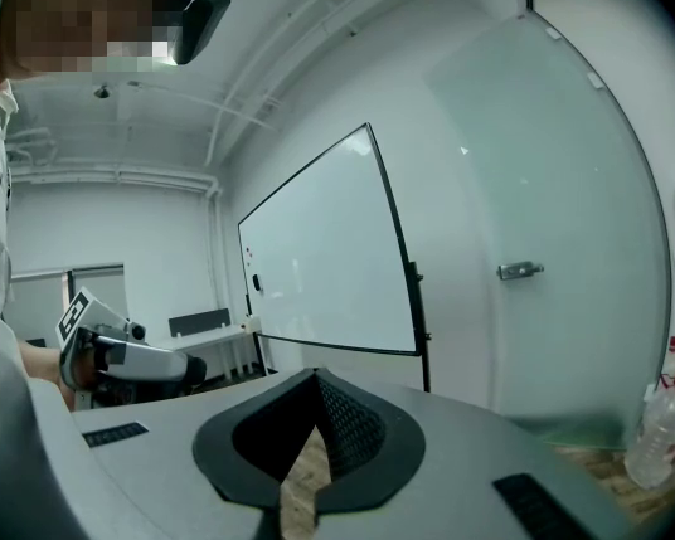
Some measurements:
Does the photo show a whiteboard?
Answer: Yes.
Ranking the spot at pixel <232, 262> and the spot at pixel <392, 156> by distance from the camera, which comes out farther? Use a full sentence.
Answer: Measured from the camera, the farther of the spot at pixel <232, 262> and the spot at pixel <392, 156> is the spot at pixel <232, 262>.
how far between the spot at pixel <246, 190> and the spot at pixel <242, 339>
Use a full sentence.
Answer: Going straight from the spot at pixel <246, 190> to the spot at pixel <242, 339> covers 219 centimeters.
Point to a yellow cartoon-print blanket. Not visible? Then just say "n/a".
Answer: n/a
